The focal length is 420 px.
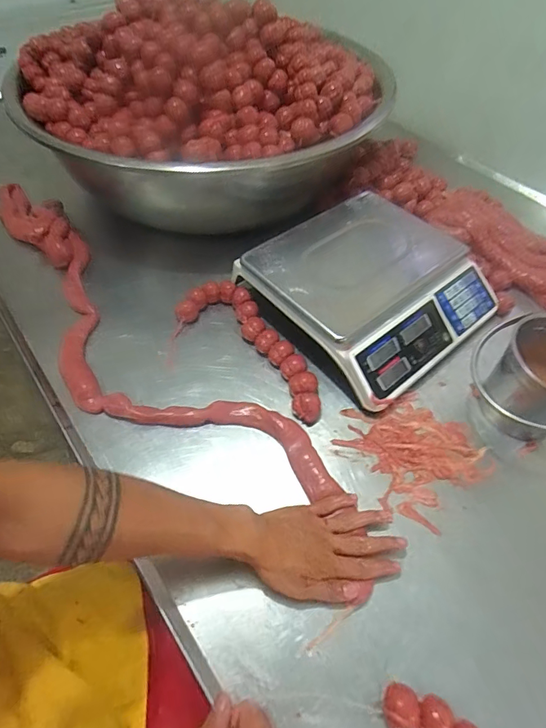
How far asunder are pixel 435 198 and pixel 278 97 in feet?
1.250

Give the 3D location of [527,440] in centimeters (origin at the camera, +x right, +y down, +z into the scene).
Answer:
(36.0, 10.6, 61.7)

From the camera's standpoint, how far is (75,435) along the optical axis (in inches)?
22.55

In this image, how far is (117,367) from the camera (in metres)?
0.626

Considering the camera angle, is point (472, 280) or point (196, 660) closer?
point (196, 660)

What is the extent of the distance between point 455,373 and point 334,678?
442mm

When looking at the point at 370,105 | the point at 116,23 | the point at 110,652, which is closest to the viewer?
the point at 110,652

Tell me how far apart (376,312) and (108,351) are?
1.352ft

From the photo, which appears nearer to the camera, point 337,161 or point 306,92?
point 306,92

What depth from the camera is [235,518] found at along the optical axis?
17.30 inches

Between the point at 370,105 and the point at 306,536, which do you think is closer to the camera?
the point at 306,536

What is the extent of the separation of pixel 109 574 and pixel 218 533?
15.6 cm

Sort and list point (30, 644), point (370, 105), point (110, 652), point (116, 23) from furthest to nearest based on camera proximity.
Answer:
point (370, 105) → point (116, 23) → point (110, 652) → point (30, 644)

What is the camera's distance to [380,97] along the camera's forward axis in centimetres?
75.0

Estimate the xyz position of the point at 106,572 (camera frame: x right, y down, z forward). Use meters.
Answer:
(-0.188, 0.233, 0.477)

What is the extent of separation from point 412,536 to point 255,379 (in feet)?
0.961

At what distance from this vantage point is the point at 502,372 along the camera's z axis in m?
0.598

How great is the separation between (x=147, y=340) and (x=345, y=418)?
33.4cm

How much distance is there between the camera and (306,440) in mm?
573

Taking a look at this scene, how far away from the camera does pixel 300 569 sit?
45.2cm

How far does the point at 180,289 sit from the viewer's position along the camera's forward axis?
762 millimetres

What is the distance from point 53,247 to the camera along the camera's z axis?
73.8 centimetres

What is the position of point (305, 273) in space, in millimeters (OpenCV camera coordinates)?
(50, -141, 645)
